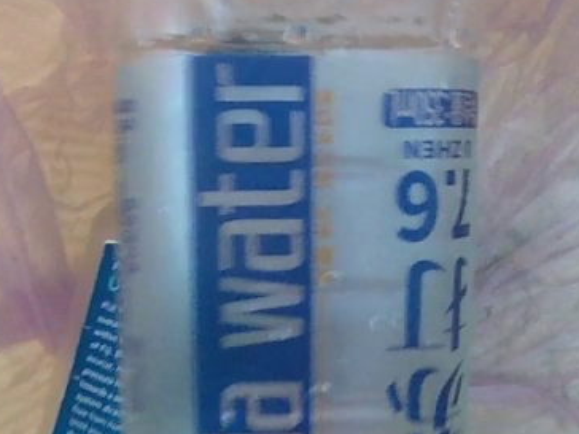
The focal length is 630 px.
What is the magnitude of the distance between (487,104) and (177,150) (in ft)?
0.412

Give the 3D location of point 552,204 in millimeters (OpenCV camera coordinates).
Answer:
(73, -3, 181)

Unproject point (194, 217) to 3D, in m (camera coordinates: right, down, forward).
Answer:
(-0.011, 0.000, 0.072)

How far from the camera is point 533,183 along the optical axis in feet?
0.593

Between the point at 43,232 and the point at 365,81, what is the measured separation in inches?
4.32

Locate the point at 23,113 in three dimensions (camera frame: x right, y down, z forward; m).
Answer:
(-0.058, -0.022, 0.131)

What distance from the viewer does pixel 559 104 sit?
6.81 inches

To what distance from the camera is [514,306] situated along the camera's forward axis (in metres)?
0.187

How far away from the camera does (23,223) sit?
5.80 inches

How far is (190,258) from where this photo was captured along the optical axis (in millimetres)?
73

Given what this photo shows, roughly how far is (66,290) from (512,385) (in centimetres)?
13.2

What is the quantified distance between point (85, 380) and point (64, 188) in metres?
0.049

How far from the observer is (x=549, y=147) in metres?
0.177

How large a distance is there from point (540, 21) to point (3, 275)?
0.151m

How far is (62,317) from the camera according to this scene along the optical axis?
0.166m

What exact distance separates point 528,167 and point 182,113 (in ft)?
0.439

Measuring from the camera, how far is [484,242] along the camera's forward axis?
0.609ft

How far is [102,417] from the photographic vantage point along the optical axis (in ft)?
0.441
